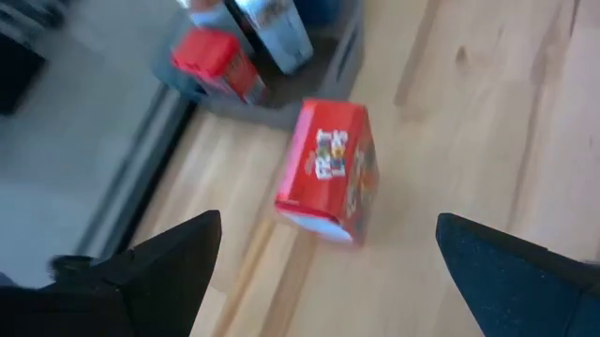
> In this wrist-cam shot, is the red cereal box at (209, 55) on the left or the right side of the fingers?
Left.
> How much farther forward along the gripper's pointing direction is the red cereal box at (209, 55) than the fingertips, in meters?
0.199 m.
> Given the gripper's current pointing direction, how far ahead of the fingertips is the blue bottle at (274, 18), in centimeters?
20.6 cm.
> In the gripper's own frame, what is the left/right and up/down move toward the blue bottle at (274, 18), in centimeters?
Left 3.7 cm; up 9.2 cm.
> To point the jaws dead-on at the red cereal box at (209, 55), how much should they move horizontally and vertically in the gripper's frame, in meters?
Left 0.096 m; up 0.061 m.
